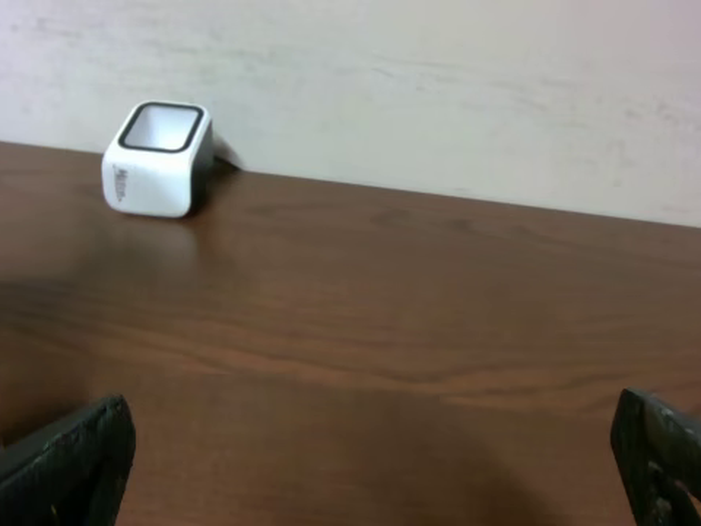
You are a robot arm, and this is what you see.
[request] Measure how far the surface at (415, 371) and the surface at (139, 151) are from each other. (Unit: mm) Tell me briefly.
[reply] 337 millimeters or so.
[request] What's the distance to the scanner at (156, 158) from the camera position, in mm? Tell me briefly.
[reply] Somewhere near 458 millimeters.
[request] distance the scanner at (156, 158) and the surface at (568, 320)
(Unit: mm) Tell me briefly.
[reply] roughly 407 millimeters
[request] Kindly provide the distance between the surface at (374, 98) and the surface at (579, 437). (Unit: mm) Tell me briefly.
[reply] Estimated: 407 millimeters.
[request] So how far away from us is the surface at (66, 62) in this picture, in mm? Tell me briefly.
[reply] 556 millimeters, roughly.
[request] Compare the depth of the surface at (139, 151) and the surface at (270, 127); which is closer to the camera? Answer in a sentence.
[reply] That's the surface at (139, 151).
[request] Give an estimate of the distance between the surface at (270, 127) and the surface at (66, 62). (Unit: mm) Tell me briefly.
[reply] Roughly 246 millimeters.
